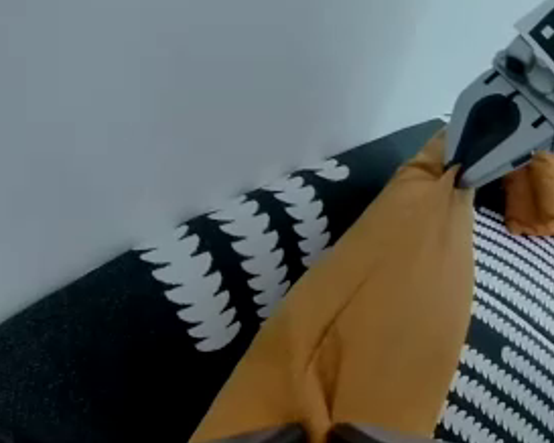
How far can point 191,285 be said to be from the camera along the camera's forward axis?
23.3 cm

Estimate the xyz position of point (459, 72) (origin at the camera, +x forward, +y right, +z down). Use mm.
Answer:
(513, 340, -302)

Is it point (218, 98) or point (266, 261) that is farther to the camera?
point (266, 261)

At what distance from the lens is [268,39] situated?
0.218m

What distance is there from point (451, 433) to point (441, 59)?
1.964 ft

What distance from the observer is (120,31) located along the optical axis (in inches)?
5.85

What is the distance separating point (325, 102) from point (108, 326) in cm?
27.9

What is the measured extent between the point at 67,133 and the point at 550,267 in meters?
1.050

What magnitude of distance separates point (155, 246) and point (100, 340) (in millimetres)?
81

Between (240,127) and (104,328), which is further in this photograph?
(240,127)

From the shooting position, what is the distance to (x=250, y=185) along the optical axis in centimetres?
29.7

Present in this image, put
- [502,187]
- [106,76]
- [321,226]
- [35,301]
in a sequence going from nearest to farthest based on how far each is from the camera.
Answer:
[106,76], [35,301], [321,226], [502,187]

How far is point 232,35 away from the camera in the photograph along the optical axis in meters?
0.197

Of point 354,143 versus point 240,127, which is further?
point 354,143

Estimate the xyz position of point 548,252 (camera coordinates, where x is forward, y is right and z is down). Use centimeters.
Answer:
(71.6, 82.0, 6.6)

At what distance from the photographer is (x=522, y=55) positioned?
210 mm

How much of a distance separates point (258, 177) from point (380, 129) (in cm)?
22.2

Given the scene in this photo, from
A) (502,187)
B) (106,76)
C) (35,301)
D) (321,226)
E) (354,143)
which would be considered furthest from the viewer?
(502,187)

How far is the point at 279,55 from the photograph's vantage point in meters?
0.233

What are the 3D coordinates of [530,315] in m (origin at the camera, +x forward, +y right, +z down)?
(0.543, 0.587, 0.202)

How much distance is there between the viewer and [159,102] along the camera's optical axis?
0.189 m

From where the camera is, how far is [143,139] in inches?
7.65

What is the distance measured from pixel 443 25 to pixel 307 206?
0.342 m
